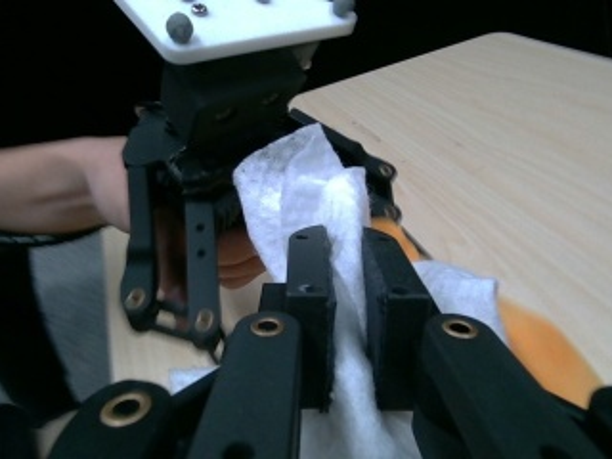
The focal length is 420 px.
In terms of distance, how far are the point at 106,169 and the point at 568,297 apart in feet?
0.924

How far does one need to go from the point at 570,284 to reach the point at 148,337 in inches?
11.01

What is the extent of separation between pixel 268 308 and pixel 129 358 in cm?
22.7

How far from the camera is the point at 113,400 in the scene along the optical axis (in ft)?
0.179

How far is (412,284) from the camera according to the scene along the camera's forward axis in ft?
0.254

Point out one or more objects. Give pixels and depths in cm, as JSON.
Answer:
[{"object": "white wipe", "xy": [305, 180], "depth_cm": 12.9}]

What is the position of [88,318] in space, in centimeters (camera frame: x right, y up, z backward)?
(-64.0, -26.2, -120.7)

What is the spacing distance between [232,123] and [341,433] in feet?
0.366

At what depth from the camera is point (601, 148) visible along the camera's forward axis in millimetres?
372

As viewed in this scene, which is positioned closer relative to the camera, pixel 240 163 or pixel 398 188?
pixel 240 163

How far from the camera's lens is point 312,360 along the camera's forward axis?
7.6 centimetres

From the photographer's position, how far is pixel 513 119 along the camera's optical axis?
43.1 cm

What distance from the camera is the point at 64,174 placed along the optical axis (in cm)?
23.0

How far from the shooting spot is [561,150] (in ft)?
1.240

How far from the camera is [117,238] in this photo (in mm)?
371

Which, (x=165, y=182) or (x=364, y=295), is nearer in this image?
(x=364, y=295)

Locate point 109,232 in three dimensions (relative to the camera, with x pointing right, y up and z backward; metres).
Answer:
(-0.181, -0.003, -0.380)

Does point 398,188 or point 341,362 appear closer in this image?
point 341,362
